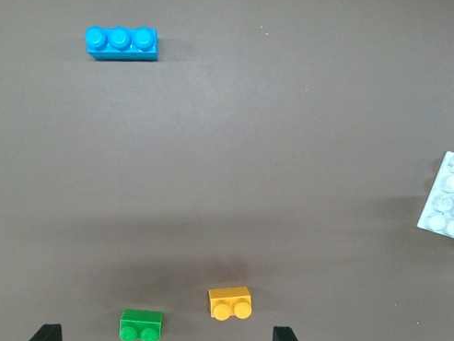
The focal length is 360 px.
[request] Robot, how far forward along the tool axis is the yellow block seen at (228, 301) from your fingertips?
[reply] 0.369 metres or so.
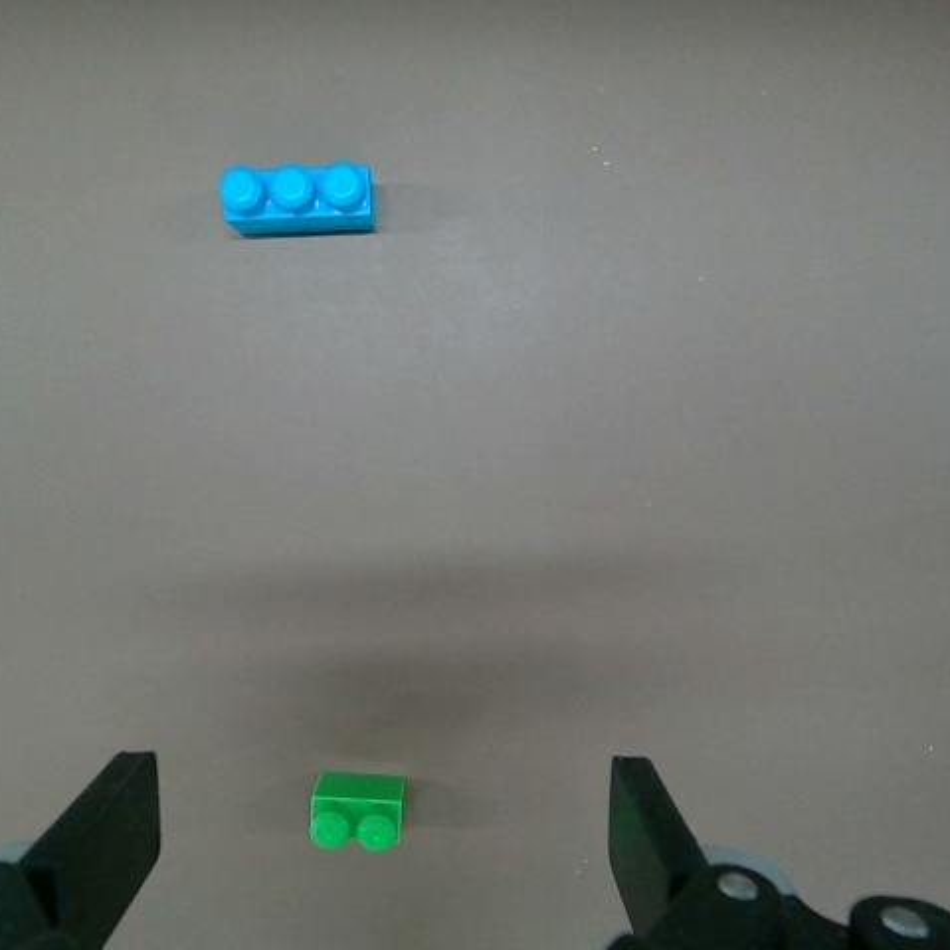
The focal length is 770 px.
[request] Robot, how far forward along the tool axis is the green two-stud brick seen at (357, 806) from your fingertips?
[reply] 0.345 metres or so.
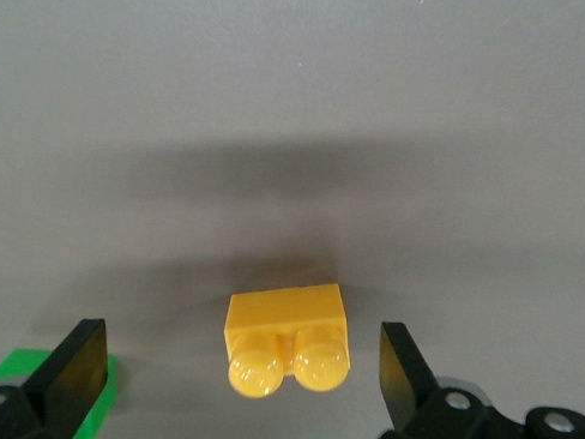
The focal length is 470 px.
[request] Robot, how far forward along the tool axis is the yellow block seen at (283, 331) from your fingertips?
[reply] 0.068 metres or so.
